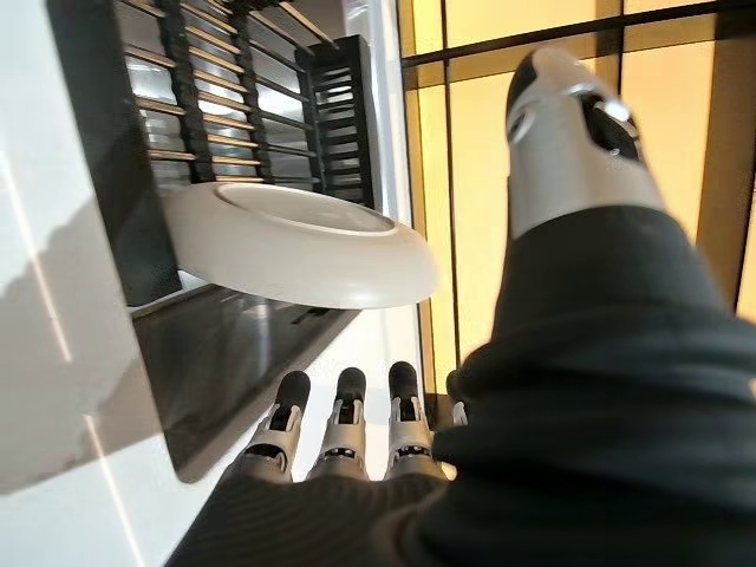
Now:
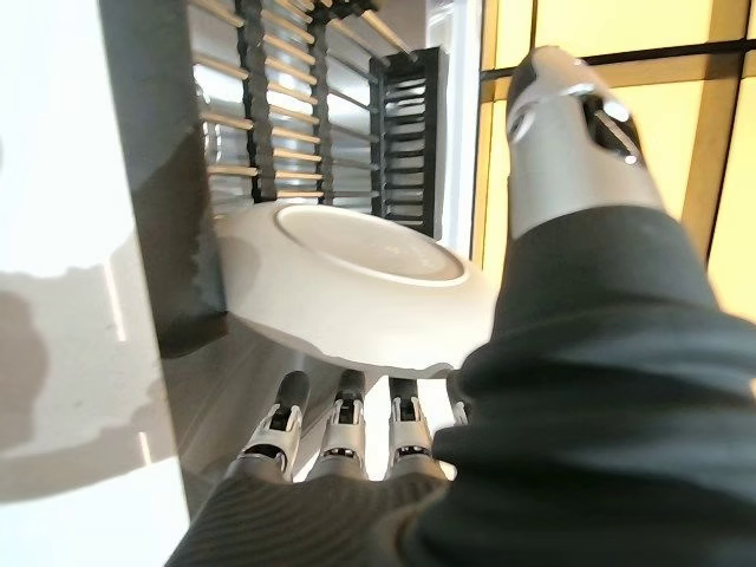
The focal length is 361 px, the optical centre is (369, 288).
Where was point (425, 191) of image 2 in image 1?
[363, 175]
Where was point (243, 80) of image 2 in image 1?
[170, 69]
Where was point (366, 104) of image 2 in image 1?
[296, 93]
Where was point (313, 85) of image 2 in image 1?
[240, 74]
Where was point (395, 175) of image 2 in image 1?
[332, 161]
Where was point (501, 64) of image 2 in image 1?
[420, 51]
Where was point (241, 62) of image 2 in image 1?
[166, 51]
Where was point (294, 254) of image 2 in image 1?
[240, 219]
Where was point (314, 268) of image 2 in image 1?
[260, 228]
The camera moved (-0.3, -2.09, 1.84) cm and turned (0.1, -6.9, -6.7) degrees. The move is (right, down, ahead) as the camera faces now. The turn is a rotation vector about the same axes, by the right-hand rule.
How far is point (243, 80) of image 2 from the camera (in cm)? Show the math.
Match in image 1: (170, 69)
Lens distortion: small
Without the rotation = (170, 69) rotated by (-0.1, 6.9, 6.7) degrees = (248, 63)
Disparity in y = 63 - 80 = -17 px
Pixels from centre = 63 - 288 = -225 px
Depth = (focal length * move down - pixels from centre * move ahead) / disparity = (361 * (-2.09) - (-225) * 1.84) / (-17) = (-754.49 - (-414)) / (-17) = -340.49 / (-17) = 20.0 cm
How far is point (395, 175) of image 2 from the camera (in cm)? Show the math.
Match in image 1: (332, 161)
Lens distortion: small
Without the rotation = (332, 161) rotated by (-0.1, 6.9, 6.7) degrees = (390, 161)
Disparity in y = 161 - 175 = -14 px
Pixels from centre = 161 - 288 = -127 px
Depth = (focal length * move down - pixels from centre * move ahead) / disparity = (361 * (-2.09) - (-127) * 1.84) / (-14) = (-754.49 - (-233.68)) / (-14) = -520.81 / (-14) = 37.2 cm
